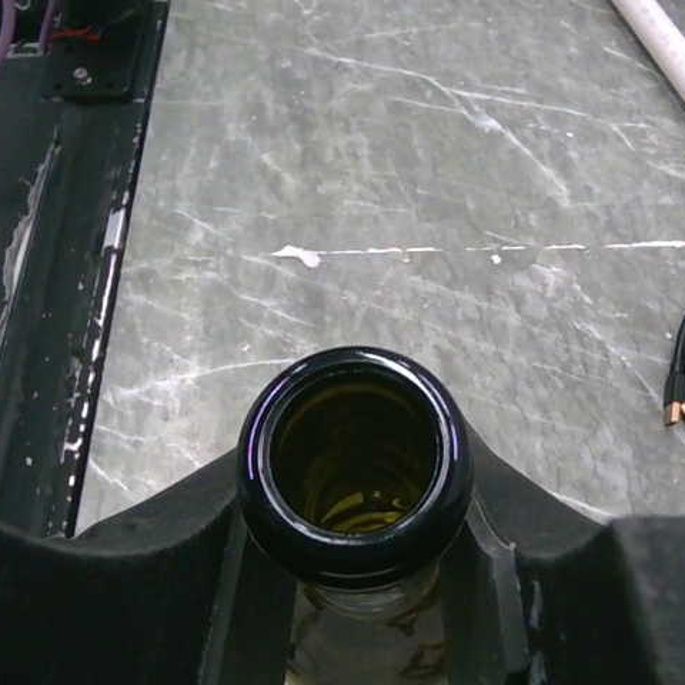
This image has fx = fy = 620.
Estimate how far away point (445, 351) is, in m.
0.39
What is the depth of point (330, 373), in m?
0.10
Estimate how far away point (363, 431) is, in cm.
11.4
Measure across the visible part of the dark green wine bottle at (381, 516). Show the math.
Real size ≈ 2.8 cm
Endpoints: (244, 516), (464, 516)
Size in pixels = 464 − 244 = 220 px
